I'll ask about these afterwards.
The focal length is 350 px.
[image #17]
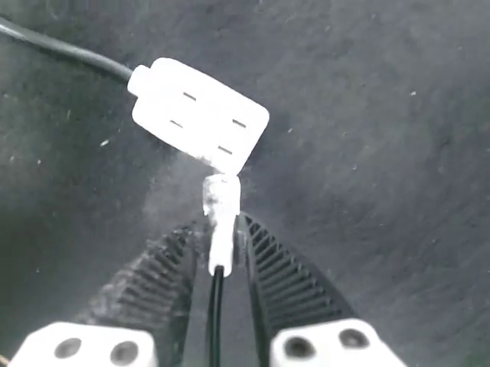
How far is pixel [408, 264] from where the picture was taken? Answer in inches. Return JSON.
{"estimate_in": 6.9}
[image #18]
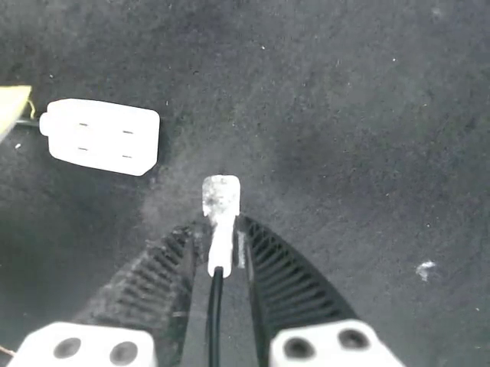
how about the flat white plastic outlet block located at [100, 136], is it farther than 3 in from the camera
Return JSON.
{"estimate": true}
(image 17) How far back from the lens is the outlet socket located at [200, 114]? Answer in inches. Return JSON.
{"estimate_in": 5.9}
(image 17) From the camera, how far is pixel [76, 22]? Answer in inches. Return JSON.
{"estimate_in": 5.6}
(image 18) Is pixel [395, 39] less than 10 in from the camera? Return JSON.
{"estimate": true}
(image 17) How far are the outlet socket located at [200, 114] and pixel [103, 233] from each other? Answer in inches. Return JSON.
{"estimate_in": 3.1}
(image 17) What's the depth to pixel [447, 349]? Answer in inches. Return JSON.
{"estimate_in": 7.5}
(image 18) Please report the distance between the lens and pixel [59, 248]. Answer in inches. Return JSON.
{"estimate_in": 8.2}
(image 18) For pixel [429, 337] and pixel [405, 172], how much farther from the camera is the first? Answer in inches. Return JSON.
{"estimate_in": 1.5}
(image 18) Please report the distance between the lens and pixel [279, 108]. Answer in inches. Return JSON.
{"estimate_in": 6.9}
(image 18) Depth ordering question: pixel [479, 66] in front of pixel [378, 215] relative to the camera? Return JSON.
{"estimate": true}
